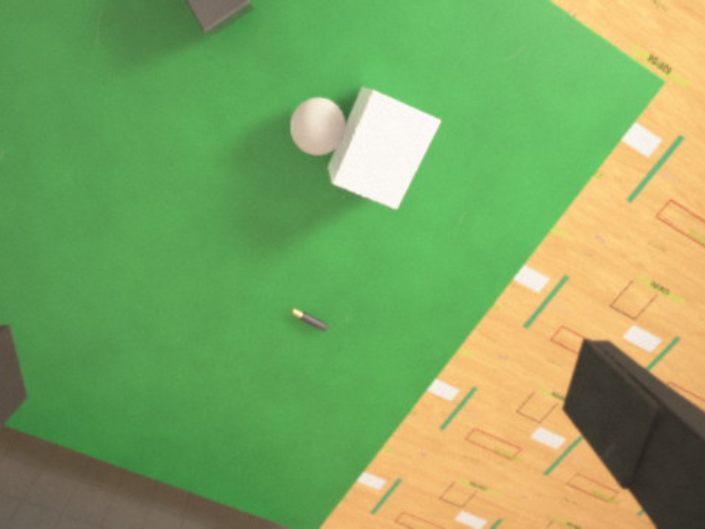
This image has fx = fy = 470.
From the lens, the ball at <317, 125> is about 13.5 inches away.
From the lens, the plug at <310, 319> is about 17.5 inches away.
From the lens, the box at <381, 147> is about 13.2 inches away.
